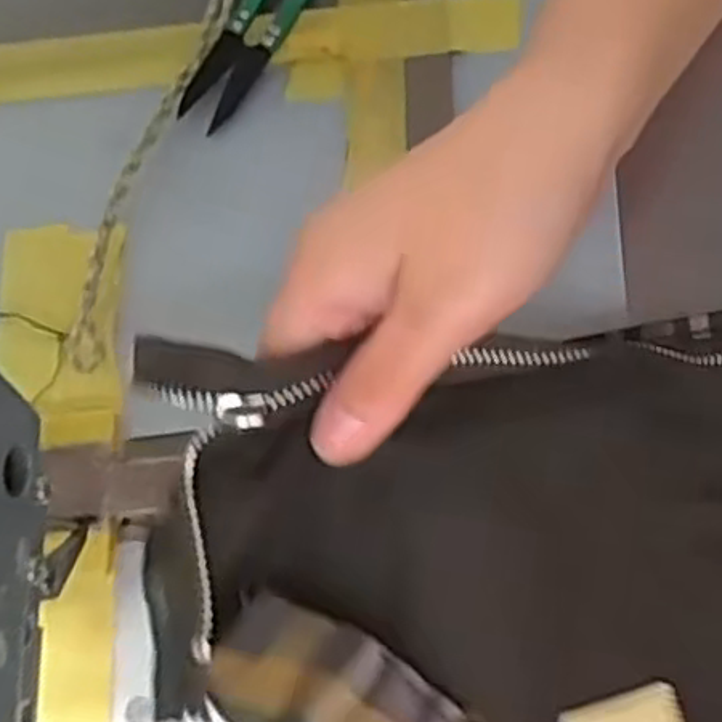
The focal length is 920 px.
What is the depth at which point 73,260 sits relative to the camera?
361 mm

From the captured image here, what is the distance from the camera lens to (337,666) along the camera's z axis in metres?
0.267

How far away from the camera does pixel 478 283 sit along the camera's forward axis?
231 millimetres

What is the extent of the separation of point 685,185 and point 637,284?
0.058m

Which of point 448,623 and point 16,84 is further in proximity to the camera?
point 16,84

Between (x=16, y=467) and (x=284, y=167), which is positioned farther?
(x=284, y=167)

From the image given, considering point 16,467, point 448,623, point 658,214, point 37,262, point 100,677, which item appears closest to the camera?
point 16,467

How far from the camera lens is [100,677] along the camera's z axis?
0.330 m

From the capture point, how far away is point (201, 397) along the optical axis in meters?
0.258

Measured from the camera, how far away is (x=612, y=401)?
0.895ft

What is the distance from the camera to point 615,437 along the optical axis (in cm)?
27.3

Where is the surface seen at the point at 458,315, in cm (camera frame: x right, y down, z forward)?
(2.5, -1.2, 23.3)

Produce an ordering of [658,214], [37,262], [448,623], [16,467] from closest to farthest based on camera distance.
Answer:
[16,467], [448,623], [37,262], [658,214]

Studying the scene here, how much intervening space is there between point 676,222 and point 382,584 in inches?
10.65

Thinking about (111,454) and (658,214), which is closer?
(111,454)

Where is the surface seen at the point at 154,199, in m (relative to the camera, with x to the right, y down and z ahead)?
(-0.073, -0.060, 0.355)

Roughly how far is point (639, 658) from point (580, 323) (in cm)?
10.7

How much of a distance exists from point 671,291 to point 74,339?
0.283 metres

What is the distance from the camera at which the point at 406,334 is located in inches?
9.36

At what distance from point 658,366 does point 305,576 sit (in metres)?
0.117

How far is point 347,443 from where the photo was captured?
0.842ft

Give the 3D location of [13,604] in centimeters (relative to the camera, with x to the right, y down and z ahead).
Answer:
(-6.7, 4.7, 21.2)

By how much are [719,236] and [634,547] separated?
237 millimetres
